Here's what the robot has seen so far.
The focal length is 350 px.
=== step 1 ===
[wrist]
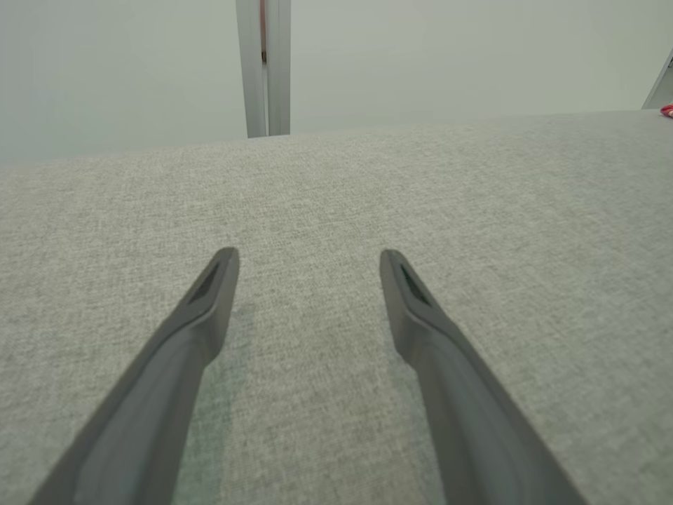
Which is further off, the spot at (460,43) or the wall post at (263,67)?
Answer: That would be the spot at (460,43).
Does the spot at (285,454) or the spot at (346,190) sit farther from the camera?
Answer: The spot at (346,190), by depth.
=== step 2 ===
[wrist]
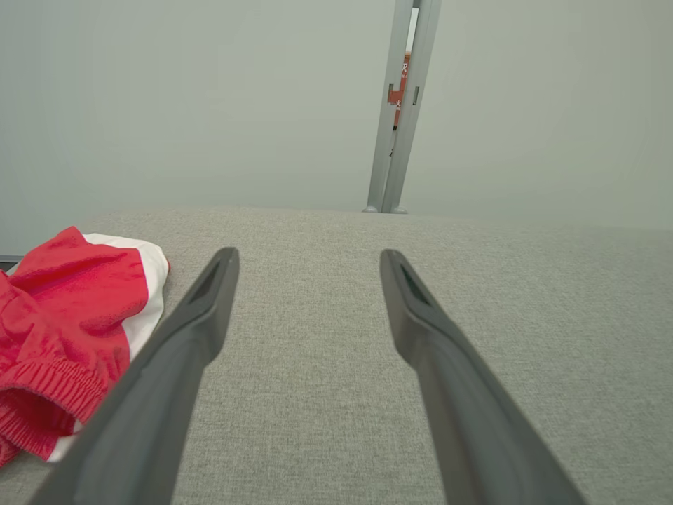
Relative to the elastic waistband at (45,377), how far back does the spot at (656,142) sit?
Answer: That's about 0.644 m.
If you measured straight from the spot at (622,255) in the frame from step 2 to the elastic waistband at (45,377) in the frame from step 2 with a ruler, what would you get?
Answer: About 0.548 m apart.
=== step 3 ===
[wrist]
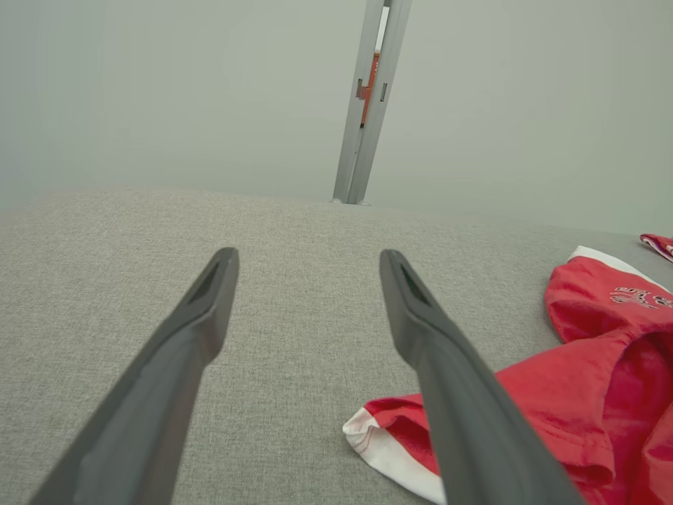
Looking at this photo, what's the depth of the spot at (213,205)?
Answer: 0.406 m.
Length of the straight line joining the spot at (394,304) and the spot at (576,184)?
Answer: Looks like 0.999 m.
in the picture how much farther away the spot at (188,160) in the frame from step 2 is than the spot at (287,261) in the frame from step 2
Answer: Looks like 0.359 m.
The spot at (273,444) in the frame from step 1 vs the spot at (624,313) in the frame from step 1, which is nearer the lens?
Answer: I'd say the spot at (273,444) in the frame from step 1.
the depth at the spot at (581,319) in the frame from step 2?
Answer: Estimated at 0.308 m.
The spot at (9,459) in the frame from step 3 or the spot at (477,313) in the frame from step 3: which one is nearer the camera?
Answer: It's the spot at (9,459) in the frame from step 3.
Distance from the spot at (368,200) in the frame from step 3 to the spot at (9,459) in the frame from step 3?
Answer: It's about 0.754 m.
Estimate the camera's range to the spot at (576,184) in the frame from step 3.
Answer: Its depth is about 0.888 m.
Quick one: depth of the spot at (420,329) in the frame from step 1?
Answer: I'd estimate 0.078 m.
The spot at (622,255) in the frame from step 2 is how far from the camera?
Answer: Somewhere near 0.423 m.
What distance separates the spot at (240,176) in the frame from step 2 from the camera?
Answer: About 0.731 m.
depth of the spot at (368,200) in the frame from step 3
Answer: 0.827 m or so.
